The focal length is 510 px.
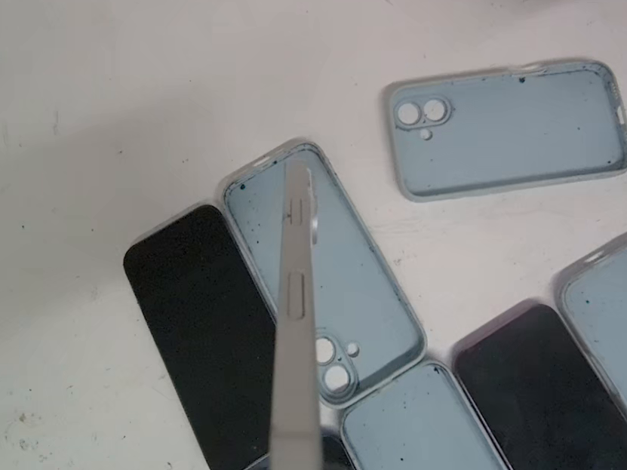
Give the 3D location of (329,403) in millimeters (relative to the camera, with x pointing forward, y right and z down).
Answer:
(307, 9, 93)

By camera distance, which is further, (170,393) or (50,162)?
(50,162)

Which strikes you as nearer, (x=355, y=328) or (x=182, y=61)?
(x=355, y=328)

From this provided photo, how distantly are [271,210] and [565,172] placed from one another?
7.63 inches

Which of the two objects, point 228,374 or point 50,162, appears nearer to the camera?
point 228,374

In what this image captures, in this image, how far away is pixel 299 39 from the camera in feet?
1.179

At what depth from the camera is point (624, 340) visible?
31.4 cm

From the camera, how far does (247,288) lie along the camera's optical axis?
32.2 centimetres

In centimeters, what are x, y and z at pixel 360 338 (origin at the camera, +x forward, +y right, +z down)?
(31.8, 2.8, 5.9)

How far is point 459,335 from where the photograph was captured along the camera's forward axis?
31.9 centimetres

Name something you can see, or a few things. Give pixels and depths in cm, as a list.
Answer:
- phone (294,310): 10.7 cm

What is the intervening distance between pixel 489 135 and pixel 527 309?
0.356 ft

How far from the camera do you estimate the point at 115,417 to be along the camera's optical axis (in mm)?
317

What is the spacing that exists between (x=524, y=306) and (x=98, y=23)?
1.147ft

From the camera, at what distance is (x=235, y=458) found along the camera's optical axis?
0.995ft

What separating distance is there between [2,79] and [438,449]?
379mm

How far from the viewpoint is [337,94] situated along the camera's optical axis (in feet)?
1.150

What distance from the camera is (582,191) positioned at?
0.333m
